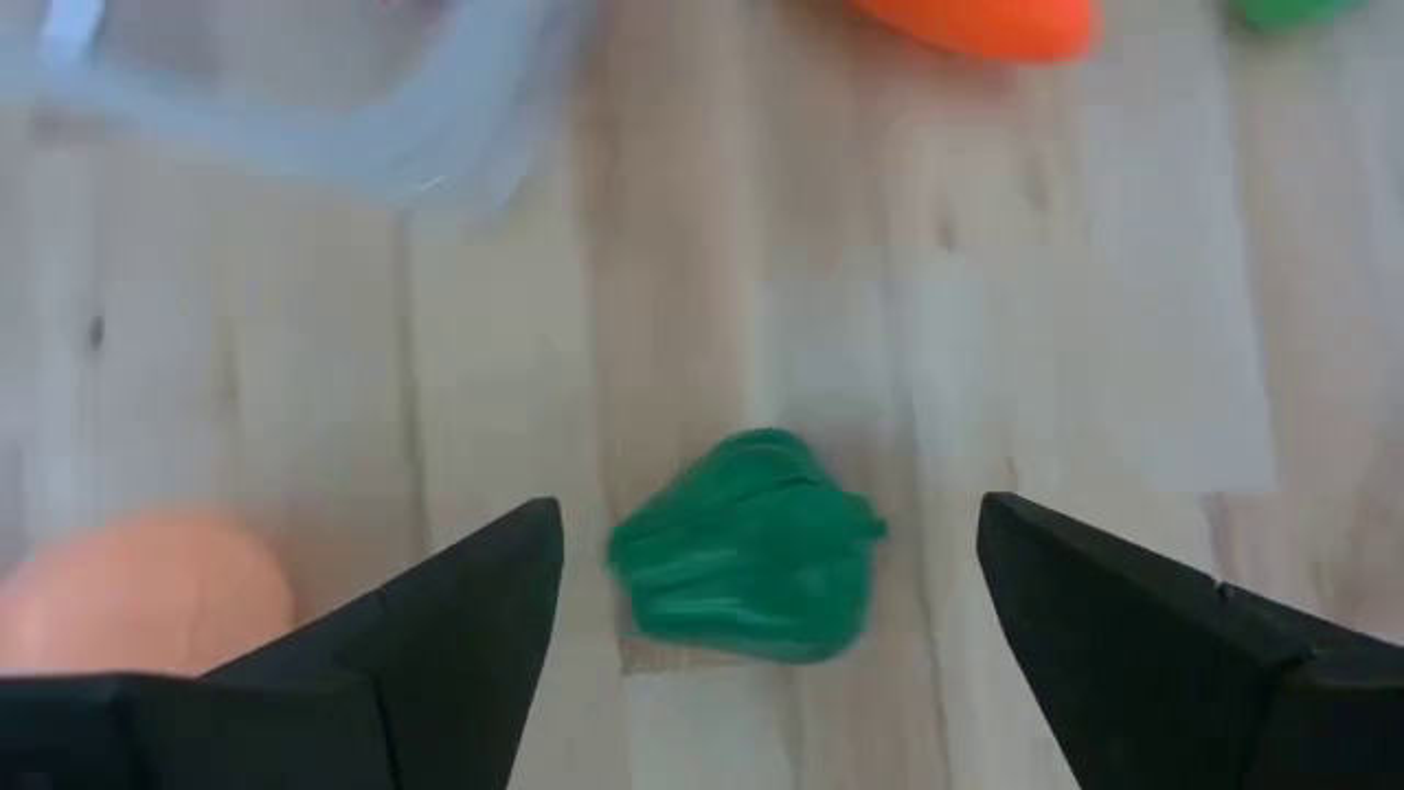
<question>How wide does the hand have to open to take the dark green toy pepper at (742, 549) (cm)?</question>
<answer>Approximately 4.7 centimetres</answer>
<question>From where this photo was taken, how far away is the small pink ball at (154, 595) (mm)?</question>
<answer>Approximately 133 millimetres</answer>
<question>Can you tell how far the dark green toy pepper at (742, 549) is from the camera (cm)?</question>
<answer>Approximately 13.7 centimetres</answer>
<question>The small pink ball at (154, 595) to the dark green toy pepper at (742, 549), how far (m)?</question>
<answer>Approximately 0.112 metres</answer>
